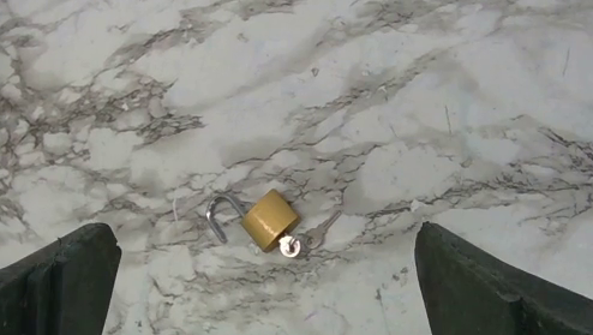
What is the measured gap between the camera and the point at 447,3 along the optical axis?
390 mm

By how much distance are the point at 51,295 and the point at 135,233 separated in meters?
0.340

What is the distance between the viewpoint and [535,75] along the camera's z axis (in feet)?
1.154

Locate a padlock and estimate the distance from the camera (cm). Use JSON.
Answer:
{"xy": [270, 220], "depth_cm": 37.9}

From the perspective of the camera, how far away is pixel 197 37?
1.538ft

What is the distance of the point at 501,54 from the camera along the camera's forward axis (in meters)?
0.364

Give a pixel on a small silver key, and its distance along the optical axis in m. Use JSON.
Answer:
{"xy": [321, 228], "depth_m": 0.377}

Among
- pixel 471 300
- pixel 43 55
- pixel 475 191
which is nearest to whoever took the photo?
pixel 471 300

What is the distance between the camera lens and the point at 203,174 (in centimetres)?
42.6

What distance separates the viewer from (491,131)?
353 mm

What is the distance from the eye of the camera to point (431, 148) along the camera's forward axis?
364 millimetres

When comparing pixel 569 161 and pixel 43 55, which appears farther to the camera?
pixel 43 55

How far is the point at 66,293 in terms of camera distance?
0.380 ft

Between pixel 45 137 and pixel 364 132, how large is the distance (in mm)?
322

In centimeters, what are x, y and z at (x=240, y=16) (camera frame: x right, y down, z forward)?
(-4.9, -13.3, 45.7)

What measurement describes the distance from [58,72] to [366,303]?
388 mm

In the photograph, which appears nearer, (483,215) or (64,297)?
(64,297)

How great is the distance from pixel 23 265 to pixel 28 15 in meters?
0.552

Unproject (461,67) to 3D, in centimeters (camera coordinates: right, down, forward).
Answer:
(11.6, -7.0, 37.2)
